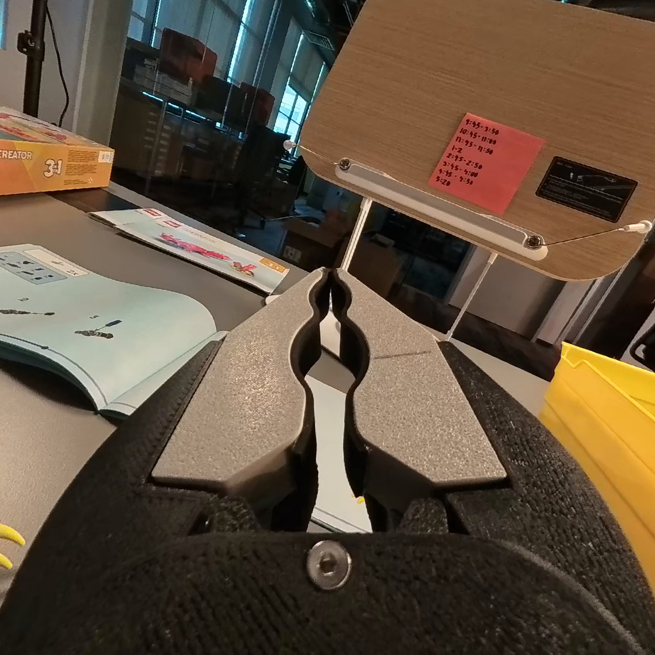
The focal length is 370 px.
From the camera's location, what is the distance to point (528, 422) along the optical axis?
7.5 centimetres

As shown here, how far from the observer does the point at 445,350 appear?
0.09 metres

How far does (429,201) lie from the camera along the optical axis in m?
0.34

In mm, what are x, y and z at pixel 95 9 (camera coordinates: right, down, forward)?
(-1698, -2352, 2630)

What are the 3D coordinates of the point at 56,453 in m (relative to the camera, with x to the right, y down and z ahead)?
(-0.122, 0.056, 0.175)

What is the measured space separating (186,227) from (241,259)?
0.351 feet

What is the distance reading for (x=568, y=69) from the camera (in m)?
0.32

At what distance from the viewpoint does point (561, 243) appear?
32.2cm

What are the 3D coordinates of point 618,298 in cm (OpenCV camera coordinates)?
(189.8, -20.5, 239.9)

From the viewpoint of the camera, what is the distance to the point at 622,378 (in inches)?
12.40

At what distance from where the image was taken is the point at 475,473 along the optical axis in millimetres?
67

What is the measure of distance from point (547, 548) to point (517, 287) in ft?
13.88

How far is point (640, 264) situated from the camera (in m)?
2.32

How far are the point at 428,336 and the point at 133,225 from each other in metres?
0.47

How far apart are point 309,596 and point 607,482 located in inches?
10.50

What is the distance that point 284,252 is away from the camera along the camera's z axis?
3218 mm
